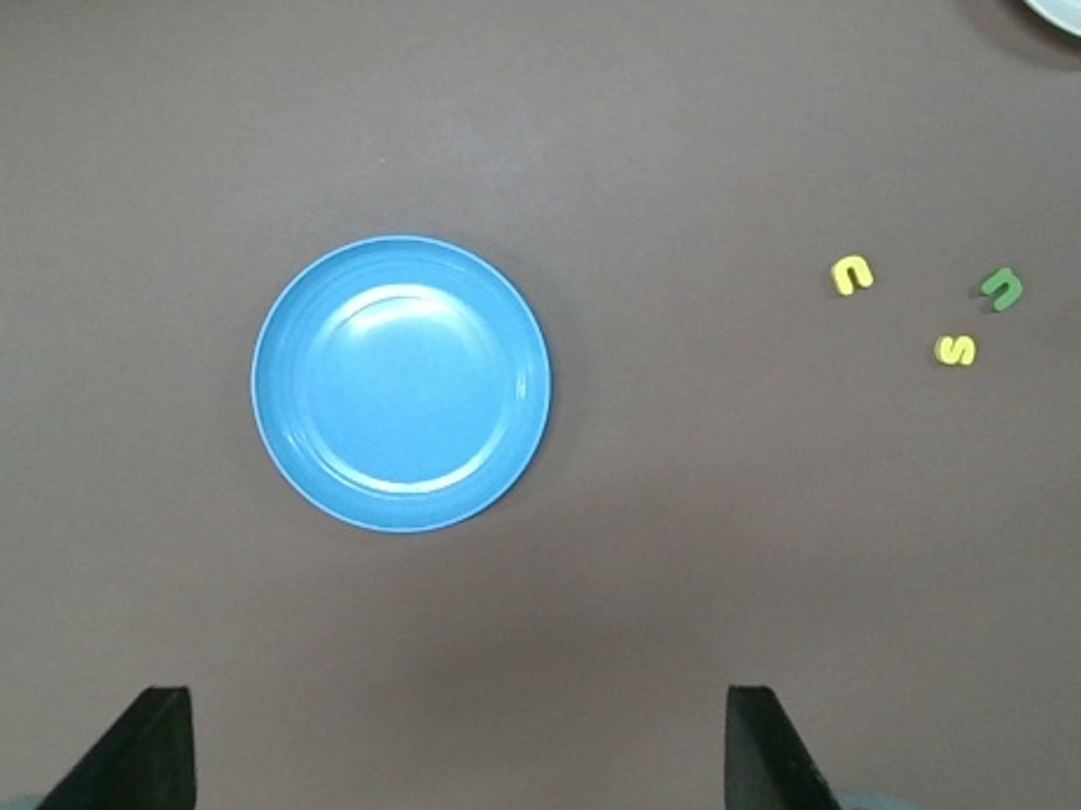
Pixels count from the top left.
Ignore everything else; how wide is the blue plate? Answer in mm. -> Around 197mm
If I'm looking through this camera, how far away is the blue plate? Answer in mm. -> Around 616mm
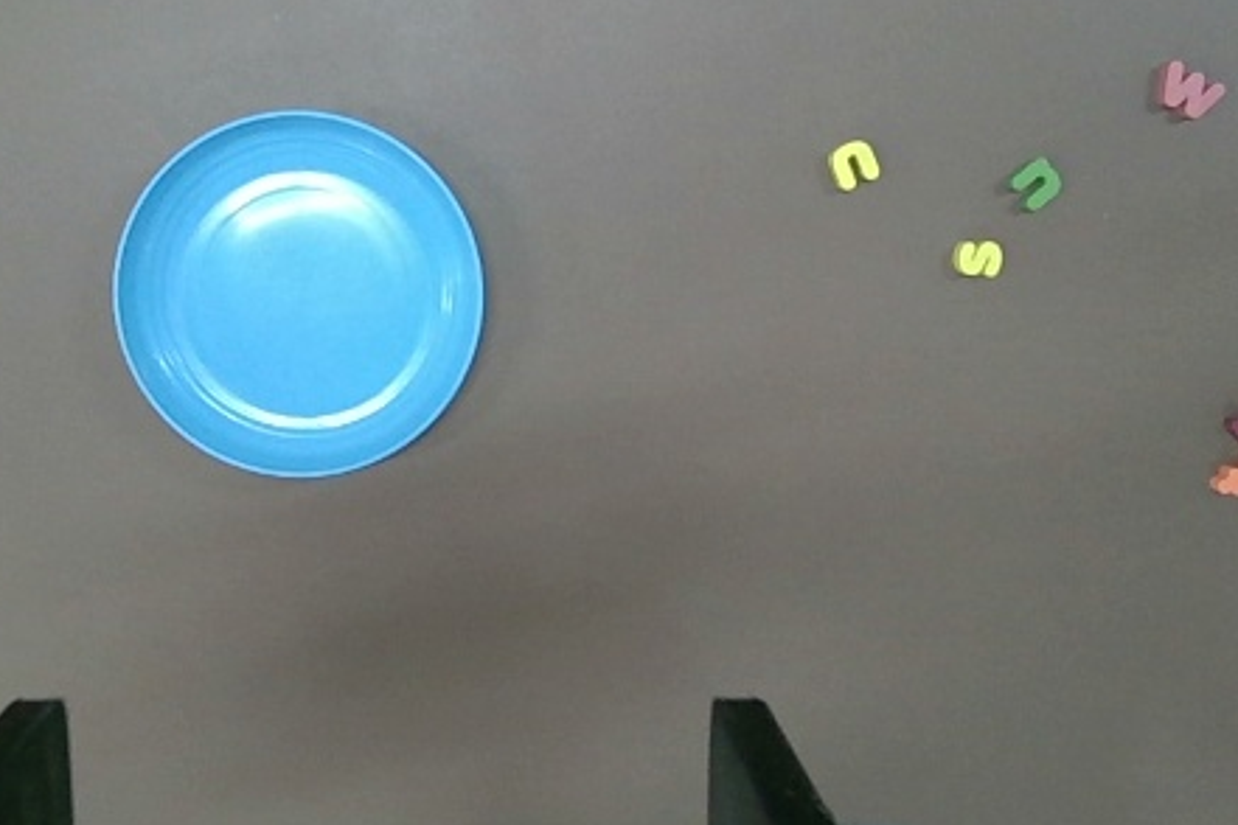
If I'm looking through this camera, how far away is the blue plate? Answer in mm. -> Around 599mm
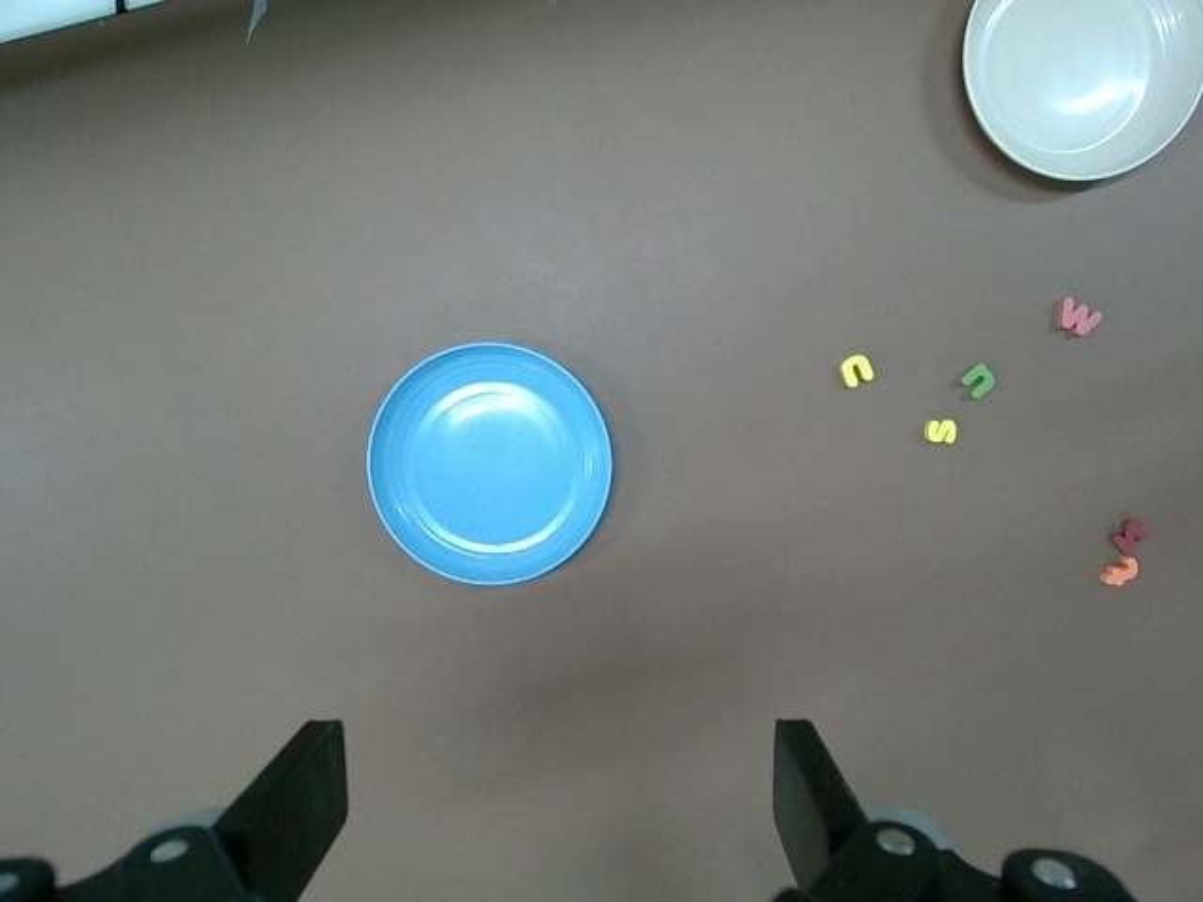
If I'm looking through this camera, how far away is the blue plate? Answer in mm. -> Around 607mm
